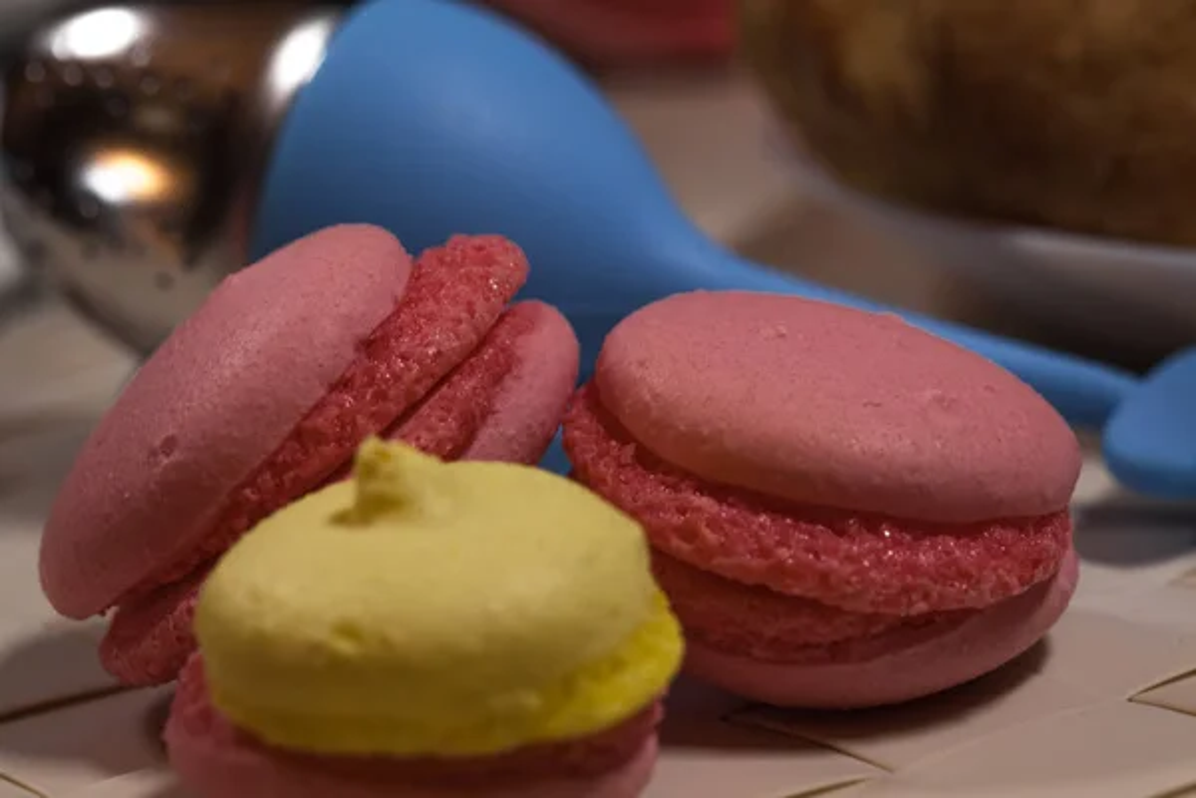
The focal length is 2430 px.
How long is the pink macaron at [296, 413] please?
5.0 cm

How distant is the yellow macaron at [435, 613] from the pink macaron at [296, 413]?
3.2 cm

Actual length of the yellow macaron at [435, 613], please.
3.5 cm

